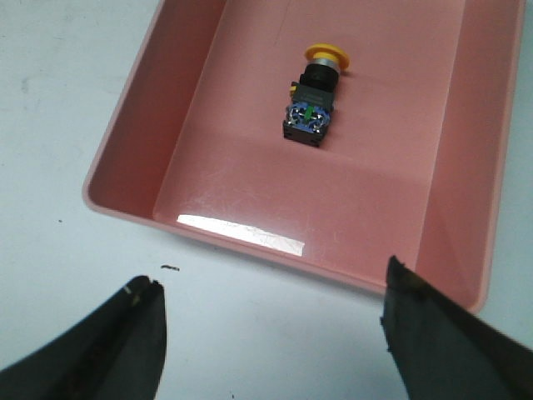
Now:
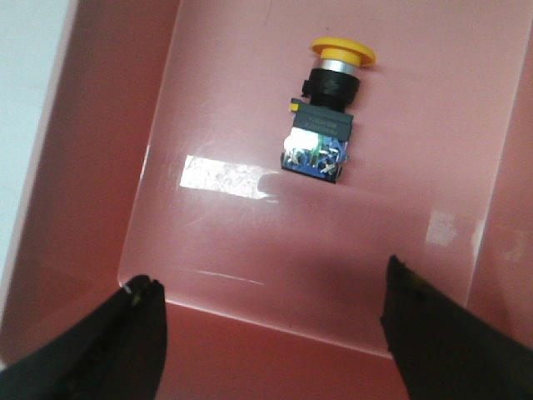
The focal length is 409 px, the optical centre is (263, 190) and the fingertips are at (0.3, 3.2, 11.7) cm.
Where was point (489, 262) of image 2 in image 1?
[435, 211]
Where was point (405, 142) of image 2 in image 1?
[371, 123]
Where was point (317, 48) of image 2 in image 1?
[310, 54]
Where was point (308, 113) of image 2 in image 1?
[303, 91]
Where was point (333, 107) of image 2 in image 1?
[321, 88]
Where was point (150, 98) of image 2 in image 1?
[191, 85]
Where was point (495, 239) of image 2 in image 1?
[439, 195]
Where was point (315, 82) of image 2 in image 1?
[308, 73]
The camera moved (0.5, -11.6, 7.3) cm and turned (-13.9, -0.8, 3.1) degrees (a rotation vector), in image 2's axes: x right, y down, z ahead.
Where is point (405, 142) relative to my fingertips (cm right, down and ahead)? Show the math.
Match in image 1: (371, 123)
Lens distortion: small
With the camera's turn undone = (371, 123) rotated by (13.9, 0.8, -3.1) degrees = (379, 8)
Shift in y = 8 - 142 = -134 px
Pixels from centre = 8 - 190 = -182 px
Depth = (focal length × move down - pixels from centre × move ahead) / shift = (409 × (-11.6) - (-182) × 7.3) / (-134) = (-4744.4 - (-1328.6)) / (-134) = -3415.8 / (-134) = 25.5 cm
Right of the camera = (x - centre x) × depth / focal length = (405 - 263) × 25.5 / 409 = 8.9 cm
Down from the camera = (y - centre y) × depth / focal length = (142 - 190) × 25.5 / 409 = -3.0 cm
Offset = (right, down, depth) - fingertips = (8.9, -3.0, 25.5) - (0.3, 3.2, 11.7) = (8.6, -6.2, 13.8) cm
Would closing now pinch that exact spot? no
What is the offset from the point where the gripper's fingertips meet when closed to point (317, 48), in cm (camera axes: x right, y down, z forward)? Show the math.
Match in image 1: (310, 54)
Lens distortion: small
With the camera's turn undone = (310, 54) rotated by (13.9, 0.8, -3.1) degrees = (311, -72)
Shift in y = -72 - 48 = -120 px
Pixels from centre = -72 - 190 = -262 px
Depth = (focal length × move down - pixels from centre × move ahead) / shift = (409 × (-11.6) - (-262) × 7.3) / (-120) = (-4744.4 - (-1912.6)) / (-120) = -2831.8 / (-120) = 23.6 cm
Right of the camera = (x - centre x) × depth / focal length = (317 - 263) × 23.6 / 409 = 3.1 cm
Down from the camera = (y - centre y) × depth / focal length = (48 - 190) × 23.6 / 409 = -8.2 cm
Offset = (right, down, depth) - fingertips = (3.1, -8.2, 23.6) - (0.3, 3.2, 11.7) = (2.8, -11.4, 11.9) cm
Would closing now pinch that exact spot? no
